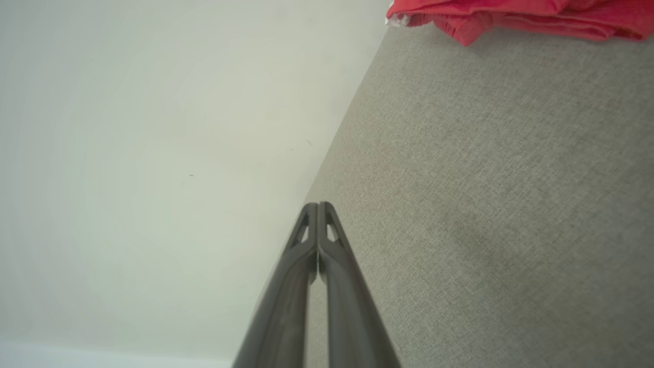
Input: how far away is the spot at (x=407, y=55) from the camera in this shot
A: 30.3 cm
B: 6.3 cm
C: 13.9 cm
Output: A
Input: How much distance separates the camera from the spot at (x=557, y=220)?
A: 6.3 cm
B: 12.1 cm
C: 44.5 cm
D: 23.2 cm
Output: B
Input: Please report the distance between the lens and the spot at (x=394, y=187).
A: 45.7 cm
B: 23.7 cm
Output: B
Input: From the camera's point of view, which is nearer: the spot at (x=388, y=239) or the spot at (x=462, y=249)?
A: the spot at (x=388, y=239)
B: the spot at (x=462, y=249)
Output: B
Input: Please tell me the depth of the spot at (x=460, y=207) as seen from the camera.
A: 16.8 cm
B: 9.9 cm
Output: A
